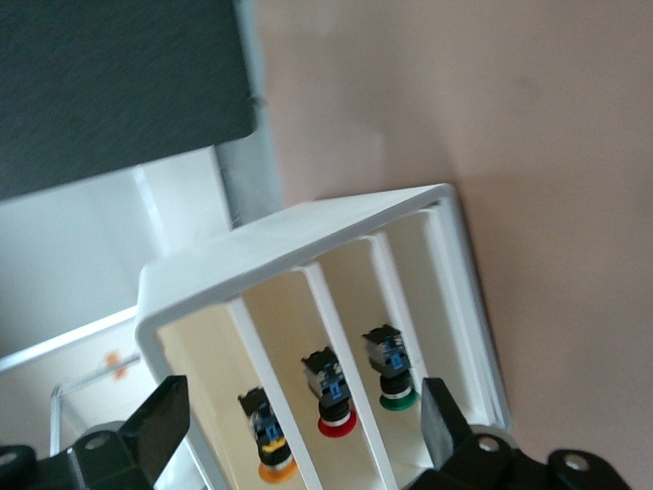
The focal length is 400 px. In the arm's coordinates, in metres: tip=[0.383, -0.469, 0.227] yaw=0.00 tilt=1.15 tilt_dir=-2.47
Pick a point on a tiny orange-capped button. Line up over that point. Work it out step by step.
Tiny orange-capped button: pixel (270, 437)
Where the gripper would land: (623, 223)
Offset right in the picture ≈ -0.077 m
Offset up in the picture ≈ -0.174 m
Picture right, in the arm's axes = (cos(yaw), sin(yaw)) = (cos(0.00), sin(0.00)) = (1.000, 0.000)
Picture up, in the arm's axes = (-sin(yaw), cos(yaw)) = (0.000, 1.000)
Move = offset right × picture right + offset up × picture up = -0.077 × (1.000, 0.000) + (-0.174) × (0.000, 1.000) = (-0.077, -0.174) m
New position = tip + move = (0.383, -0.469) + (-0.077, -0.174) = (0.306, -0.643) m
Length of the move = √((-0.077)² + (-0.174)²) = 0.190 m
Already lined up (within 0.02 m)? 0.190 ≥ 0.02, so no
